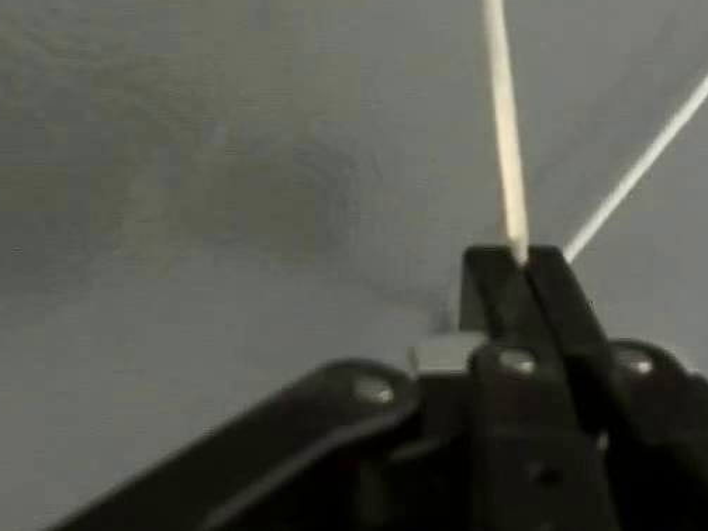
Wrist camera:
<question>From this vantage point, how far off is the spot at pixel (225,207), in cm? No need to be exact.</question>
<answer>Its depth is about 17cm.</answer>
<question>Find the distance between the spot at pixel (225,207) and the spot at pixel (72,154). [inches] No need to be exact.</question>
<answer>Around 1in, point to point.</answer>
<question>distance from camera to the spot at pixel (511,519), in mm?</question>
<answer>Its depth is about 93mm.</answer>
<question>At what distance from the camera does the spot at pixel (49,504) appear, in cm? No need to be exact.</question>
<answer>I'd estimate 17cm.</answer>
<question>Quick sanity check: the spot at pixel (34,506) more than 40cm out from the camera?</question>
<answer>No.</answer>
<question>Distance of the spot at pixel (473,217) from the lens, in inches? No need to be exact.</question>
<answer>8in.</answer>
